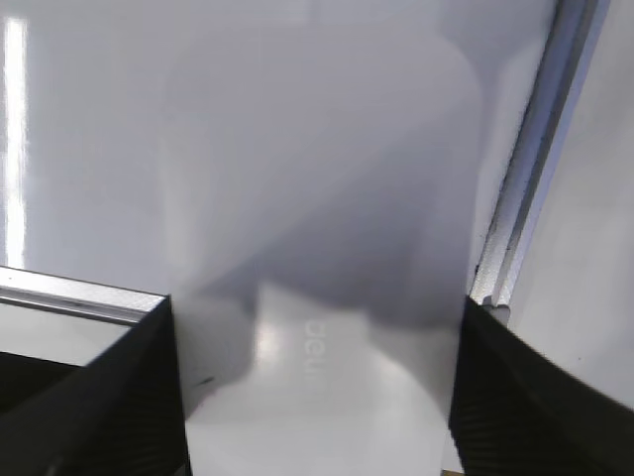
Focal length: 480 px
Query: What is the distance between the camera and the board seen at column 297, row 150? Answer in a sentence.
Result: Its depth is about 90 millimeters.
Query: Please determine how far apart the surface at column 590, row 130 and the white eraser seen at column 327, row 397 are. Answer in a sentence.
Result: It comes to 176 millimeters.
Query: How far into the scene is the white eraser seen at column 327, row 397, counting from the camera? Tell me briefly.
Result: Maybe 106 millimeters.
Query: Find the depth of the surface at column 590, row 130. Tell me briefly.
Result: Estimated at 214 millimeters.
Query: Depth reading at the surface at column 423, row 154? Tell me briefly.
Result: 91 millimeters from the camera.
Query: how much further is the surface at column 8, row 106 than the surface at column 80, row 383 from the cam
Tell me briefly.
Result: by 140 millimeters
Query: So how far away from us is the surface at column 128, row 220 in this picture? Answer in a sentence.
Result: I'd say 233 millimeters.
